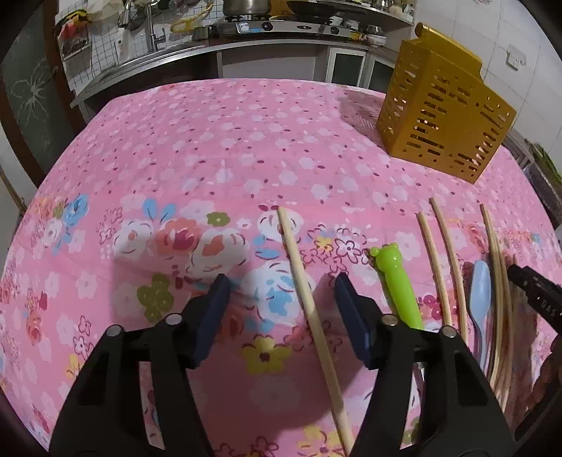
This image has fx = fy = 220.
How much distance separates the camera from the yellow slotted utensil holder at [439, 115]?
approximately 156mm
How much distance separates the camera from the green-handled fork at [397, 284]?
approximately 120mm
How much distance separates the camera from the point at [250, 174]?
approximately 175mm
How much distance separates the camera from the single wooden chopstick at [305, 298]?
approximately 120mm
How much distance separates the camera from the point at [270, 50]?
approximately 774mm
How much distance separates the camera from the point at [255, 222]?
approximately 148mm
